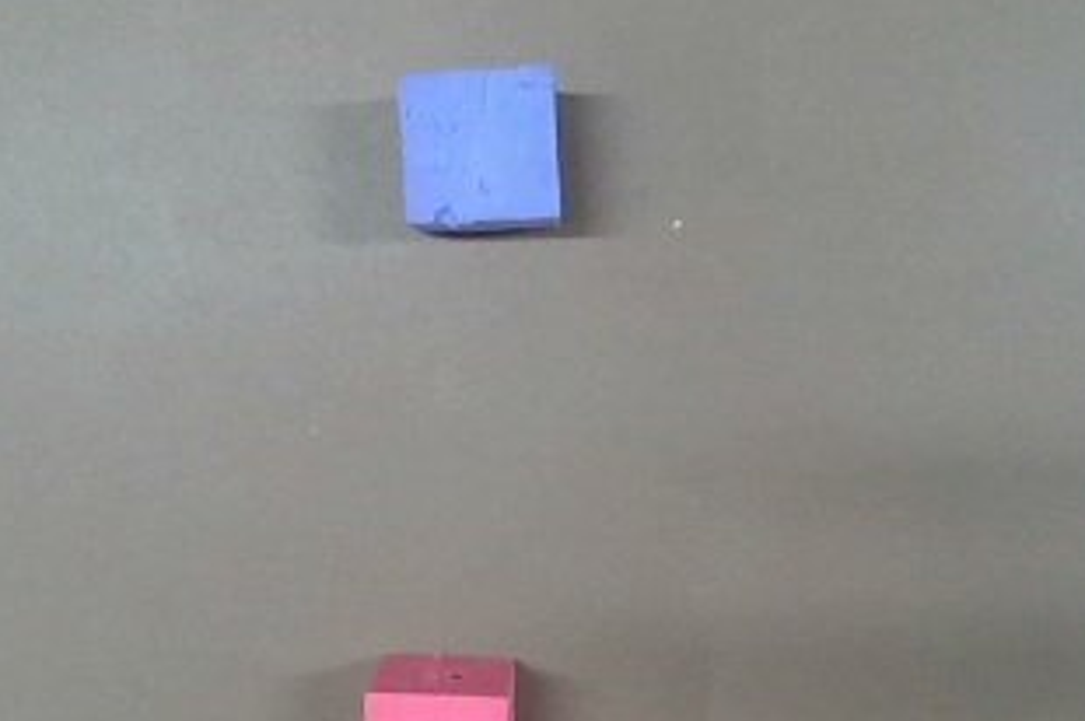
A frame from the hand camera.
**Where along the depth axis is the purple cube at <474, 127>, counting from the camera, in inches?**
Maybe 21 inches.

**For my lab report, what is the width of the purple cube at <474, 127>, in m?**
Approximately 0.06 metres.

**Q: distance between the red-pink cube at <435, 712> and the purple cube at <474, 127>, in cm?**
roughly 24 centimetres

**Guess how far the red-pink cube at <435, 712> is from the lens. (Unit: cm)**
It's about 56 centimetres away.

